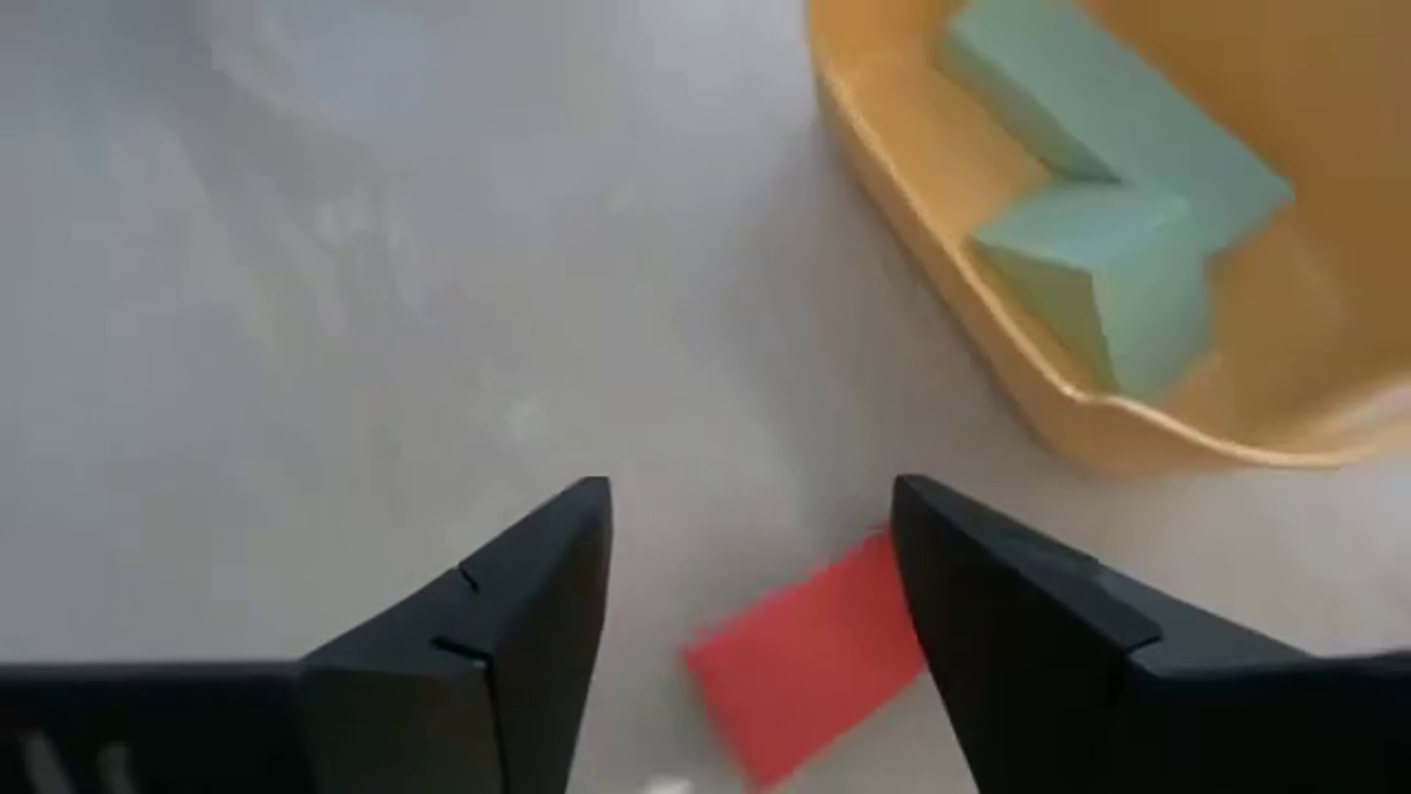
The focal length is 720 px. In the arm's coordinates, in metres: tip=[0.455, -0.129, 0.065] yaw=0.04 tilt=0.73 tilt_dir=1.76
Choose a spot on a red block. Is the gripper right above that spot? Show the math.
Red block: pixel (805, 649)
Where the gripper would land: (782, 564)
Offset right in the image ≈ 0.004 m
Offset up in the image ≈ -0.019 m
Image right, in the arm's axes = (cos(yaw), sin(yaw)) = (cos(0.04), sin(0.04)) = (0.999, 0.040)
Image up, in the arm's axes = (-sin(yaw), cos(yaw)) = (-0.040, 0.999)
Move = offset right · image right + offset up · image up = 0.004 · (0.999, 0.040) + (-0.019) · (-0.040, 0.999) = (0.005, -0.019) m
Goal = tip + move = (0.455, -0.129) + (0.005, -0.019) = (0.460, -0.148) m
Length of the move = √(0.005² + (-0.019)²) = 0.01965 m
Lined up (within 0.02 m)? 0.01965 < 0.02, so yes
